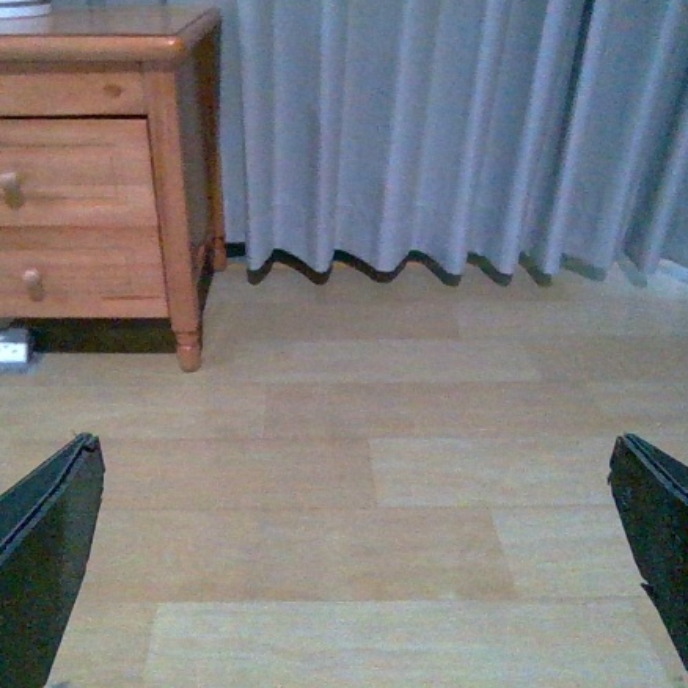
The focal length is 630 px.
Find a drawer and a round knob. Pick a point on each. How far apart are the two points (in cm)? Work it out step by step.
Drawer: pixel (10, 173), depth ≈ 80.9 cm
Round knob: pixel (30, 278), depth ≈ 87.8 cm
Gap in the image plane ≈ 13.3 cm
Depth gap = 87.8 − 80.9 = 6.9 cm
Straight-line distance = √(gap in the image plane² + depth gap²) = √(13.3² + 6.9²) = 15.0 cm
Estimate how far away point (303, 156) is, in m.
1.09
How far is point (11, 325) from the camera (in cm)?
103.1
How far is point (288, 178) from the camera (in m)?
1.11
